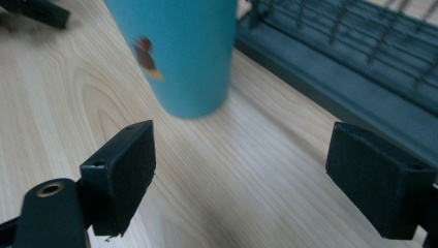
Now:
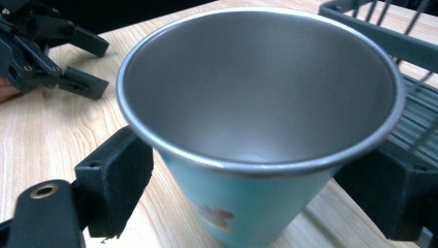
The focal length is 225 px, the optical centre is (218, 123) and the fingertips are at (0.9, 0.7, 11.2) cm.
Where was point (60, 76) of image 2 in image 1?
[22, 2]
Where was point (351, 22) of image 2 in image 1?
out of view
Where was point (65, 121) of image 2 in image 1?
[33, 47]
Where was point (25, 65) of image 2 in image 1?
out of view
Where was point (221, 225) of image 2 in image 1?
[152, 68]
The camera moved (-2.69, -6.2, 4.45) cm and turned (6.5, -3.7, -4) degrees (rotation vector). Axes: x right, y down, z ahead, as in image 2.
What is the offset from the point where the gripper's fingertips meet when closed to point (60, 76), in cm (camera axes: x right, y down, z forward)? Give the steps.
Match in image 1: (22, 2)
Lens distortion: small
Without the rotation = (22, 2) rotated by (-6.5, 3.7, 4) degrees = (63, 27)
Shift in y = 27 − 76 = -49 px
Pixels from centre = 27 − 123 = -96 px
Depth = (focal length × move down − pixels from centre × move ahead) ÷ shift = (225 × (-6.2) − (-96) × 4.45) ÷ (-49) = (-1395 − (-427.2)) ÷ (-49) = -967.8 ÷ (-49) = 19.8 cm
Right of the camera = (x − centre x) × depth ÷ focal length = (60 − 218) × 19.8 ÷ 225 = -13.9 cm
Down from the camera = (y − centre y) × depth ÷ focal length = (76 − 123) × 19.8 ÷ 225 = -4.1 cm
From the fingertips = (right, down, depth) − fingertips = (-13.9, -4.1, 19.8) − (0.9, 0.7, 11.2) = (-14.8, -4.8, 8.6) cm
Is that point where the fingertips would close? no
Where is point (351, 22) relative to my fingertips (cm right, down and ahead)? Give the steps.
Match in image 1: out of view, so can't triangulate
Depth ≈ 11.1 cm
Right of the camera = (x − centre x) × depth ÷ focal length = (351 − 218) × 11.1 ÷ 225 = 6.6 cm
Down from the camera = (y − centre y) × depth ÷ focal length = (22 − 123) × 11.1 ÷ 225 = -5.0 cm
From the fingertips = (right, down, depth) − fingertips = (6.6, -5.0, 11.1) − (0.9, 0.7, 11.2) = (5.7, -5.7, -0.1) cm
Is that point where the fingertips would close? no
